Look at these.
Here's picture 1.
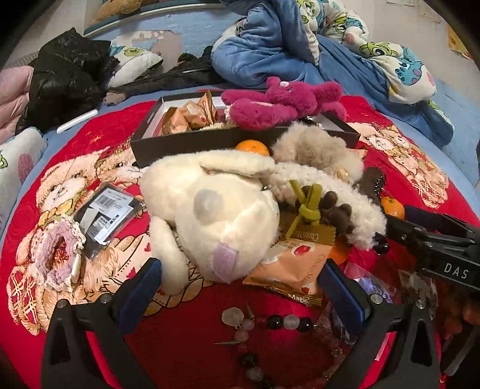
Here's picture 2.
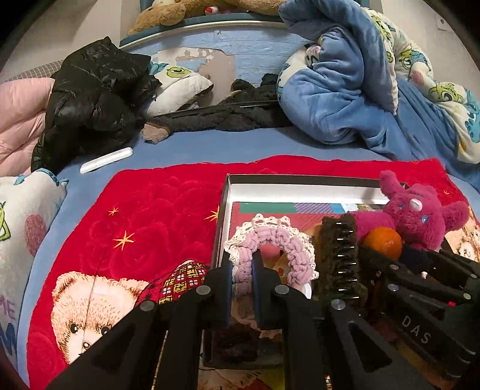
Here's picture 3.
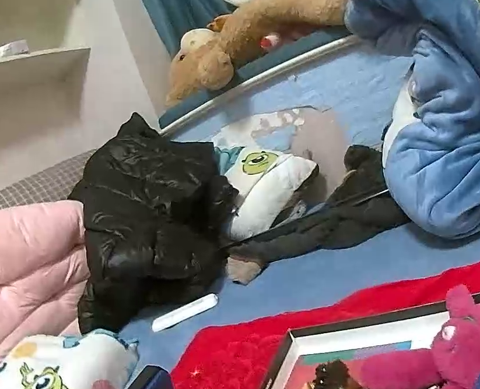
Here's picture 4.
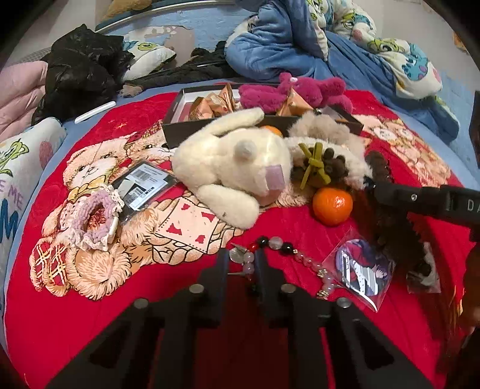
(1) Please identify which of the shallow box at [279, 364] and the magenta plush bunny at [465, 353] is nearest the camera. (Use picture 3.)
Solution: magenta plush bunny
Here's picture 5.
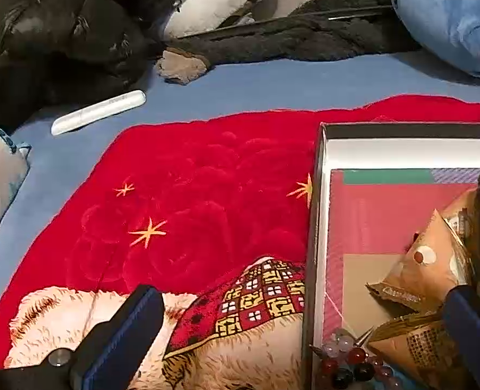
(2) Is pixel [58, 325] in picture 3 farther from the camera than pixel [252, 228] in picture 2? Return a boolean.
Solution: True
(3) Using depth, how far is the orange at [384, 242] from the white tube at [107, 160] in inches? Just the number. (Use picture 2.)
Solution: 22.6
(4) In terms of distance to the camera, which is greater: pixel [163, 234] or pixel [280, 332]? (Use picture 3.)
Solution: pixel [163, 234]
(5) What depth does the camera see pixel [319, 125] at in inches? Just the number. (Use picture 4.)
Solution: 7.2
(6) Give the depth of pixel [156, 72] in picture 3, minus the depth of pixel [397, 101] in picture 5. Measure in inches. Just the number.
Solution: 44.0
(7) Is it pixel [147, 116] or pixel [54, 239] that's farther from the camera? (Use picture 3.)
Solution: pixel [147, 116]
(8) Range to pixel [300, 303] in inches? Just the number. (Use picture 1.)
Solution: 4.0
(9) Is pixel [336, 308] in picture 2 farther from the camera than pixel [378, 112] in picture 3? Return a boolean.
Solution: False
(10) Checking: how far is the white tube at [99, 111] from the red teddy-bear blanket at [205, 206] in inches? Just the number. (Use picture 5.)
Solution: 13.6
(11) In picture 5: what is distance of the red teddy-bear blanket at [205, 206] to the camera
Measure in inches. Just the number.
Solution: 10.0
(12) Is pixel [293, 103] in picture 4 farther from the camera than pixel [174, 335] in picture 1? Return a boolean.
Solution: True
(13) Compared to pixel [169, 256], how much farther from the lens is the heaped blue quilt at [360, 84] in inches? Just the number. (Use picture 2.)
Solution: 7.1
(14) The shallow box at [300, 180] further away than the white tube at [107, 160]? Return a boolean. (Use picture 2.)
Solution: False
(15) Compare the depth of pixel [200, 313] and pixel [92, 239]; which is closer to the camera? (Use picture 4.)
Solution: pixel [200, 313]
